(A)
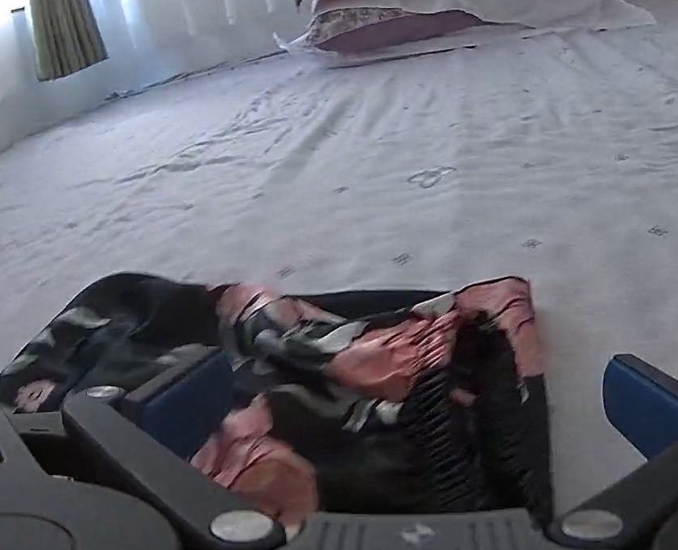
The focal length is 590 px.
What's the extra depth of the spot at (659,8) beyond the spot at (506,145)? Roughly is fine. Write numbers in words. sixty-two centimetres
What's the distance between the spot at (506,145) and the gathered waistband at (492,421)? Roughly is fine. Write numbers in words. forty-one centimetres
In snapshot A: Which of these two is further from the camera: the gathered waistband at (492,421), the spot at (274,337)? the spot at (274,337)
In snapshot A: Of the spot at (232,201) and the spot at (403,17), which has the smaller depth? the spot at (232,201)
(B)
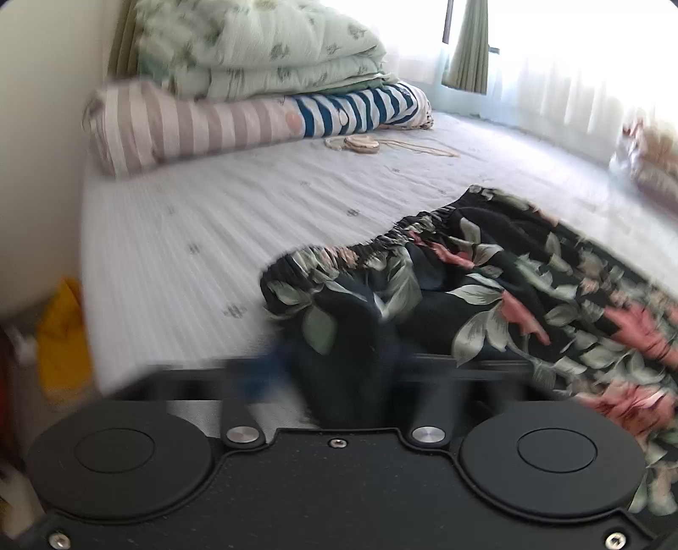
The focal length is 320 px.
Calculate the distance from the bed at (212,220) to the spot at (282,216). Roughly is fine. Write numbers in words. seven centimetres
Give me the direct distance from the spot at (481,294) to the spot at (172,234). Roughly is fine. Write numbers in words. twenty-five centimetres
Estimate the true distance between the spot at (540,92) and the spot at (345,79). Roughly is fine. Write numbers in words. one hundred twenty-three centimetres
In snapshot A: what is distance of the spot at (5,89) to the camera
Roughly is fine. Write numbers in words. one hundred fifty-nine centimetres
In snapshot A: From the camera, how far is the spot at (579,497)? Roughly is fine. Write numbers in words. nineteen centimetres
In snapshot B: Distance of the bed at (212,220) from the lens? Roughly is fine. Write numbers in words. twenty-seven centimetres
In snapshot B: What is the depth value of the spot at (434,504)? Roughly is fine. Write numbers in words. four centimetres
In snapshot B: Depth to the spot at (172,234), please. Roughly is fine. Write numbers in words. twenty-five centimetres
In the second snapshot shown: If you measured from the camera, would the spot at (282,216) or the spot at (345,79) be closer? the spot at (282,216)
